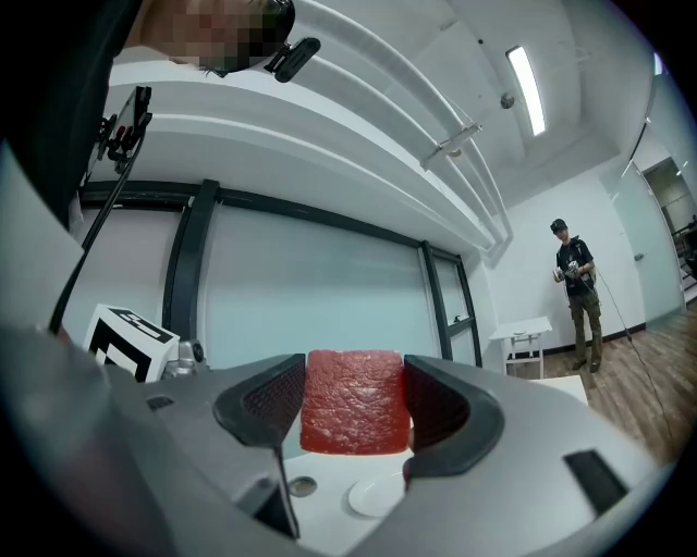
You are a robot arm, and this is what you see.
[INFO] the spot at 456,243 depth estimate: 1574mm
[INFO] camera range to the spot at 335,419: 91mm
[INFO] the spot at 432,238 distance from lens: 1449mm
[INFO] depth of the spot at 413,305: 1278mm
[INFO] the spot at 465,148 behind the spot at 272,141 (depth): 212mm
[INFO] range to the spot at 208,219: 556mm
